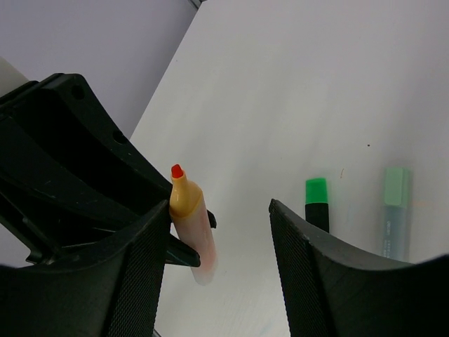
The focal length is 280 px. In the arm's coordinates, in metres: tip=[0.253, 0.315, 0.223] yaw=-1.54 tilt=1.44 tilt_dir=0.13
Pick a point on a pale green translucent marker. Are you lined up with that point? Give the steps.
Pale green translucent marker: pixel (396, 191)
Spot straight below the gripper: (219, 207)
Gap right in the image ≈ 0.082 m
Gap up in the image ≈ 0.064 m
Image right, in the arm's axes = (cos(yaw), sin(yaw)) = (cos(-1.54), sin(-1.54)) = (0.031, -1.000)
Image up, in the arm's axes = (-sin(yaw), cos(yaw)) = (1.000, 0.031)
Move = gap right × image right + gap up × image up = 0.082 × (0.031, -1.000) + 0.064 × (1.000, 0.031) = (0.067, -0.080) m
New position = tip + move = (0.253, 0.315) + (0.067, -0.080) = (0.320, 0.235) m
Distance to move = √(0.067² + (-0.080)²) = 0.104 m
Lined up (within 0.02 m)? 0.104 ≥ 0.02, so no
